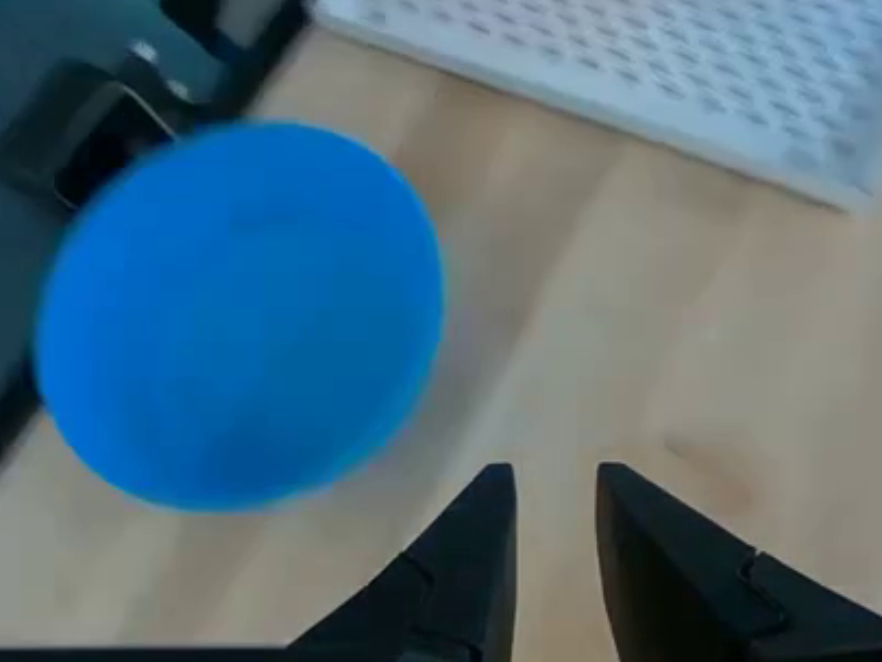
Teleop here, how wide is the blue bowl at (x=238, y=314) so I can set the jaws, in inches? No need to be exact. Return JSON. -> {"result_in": 5}
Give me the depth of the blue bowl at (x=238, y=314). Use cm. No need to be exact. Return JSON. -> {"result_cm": 25}
